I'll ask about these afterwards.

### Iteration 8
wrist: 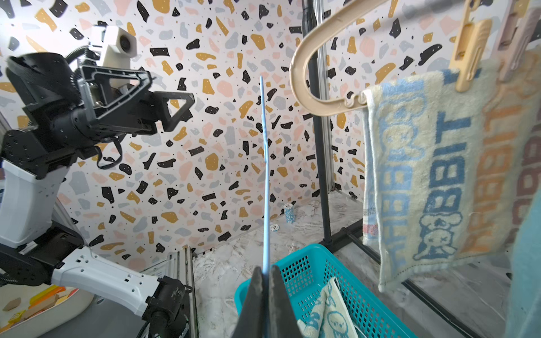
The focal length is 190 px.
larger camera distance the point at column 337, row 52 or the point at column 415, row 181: the point at column 337, row 52
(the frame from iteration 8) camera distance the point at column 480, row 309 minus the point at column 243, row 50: -27.7 cm

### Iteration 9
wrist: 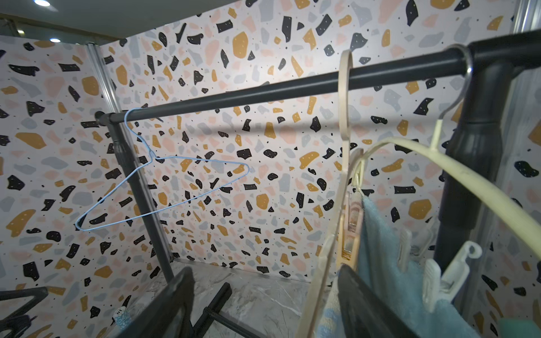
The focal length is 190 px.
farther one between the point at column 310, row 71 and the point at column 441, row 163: the point at column 310, row 71
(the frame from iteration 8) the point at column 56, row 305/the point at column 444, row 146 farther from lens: the point at column 56, row 305
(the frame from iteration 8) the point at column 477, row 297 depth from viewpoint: 44.2 cm
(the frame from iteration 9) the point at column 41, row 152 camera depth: 60.7 cm
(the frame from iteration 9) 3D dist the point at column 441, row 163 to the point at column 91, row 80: 103.8 cm
